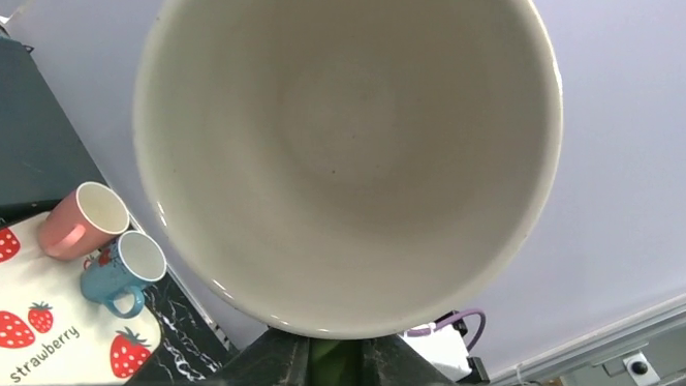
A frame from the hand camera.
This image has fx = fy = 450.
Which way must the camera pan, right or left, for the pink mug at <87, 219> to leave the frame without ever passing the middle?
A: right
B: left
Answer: A
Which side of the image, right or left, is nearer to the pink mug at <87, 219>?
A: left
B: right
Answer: A
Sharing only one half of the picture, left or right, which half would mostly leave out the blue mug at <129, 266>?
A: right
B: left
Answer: A
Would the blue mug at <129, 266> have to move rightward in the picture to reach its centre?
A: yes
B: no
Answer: A
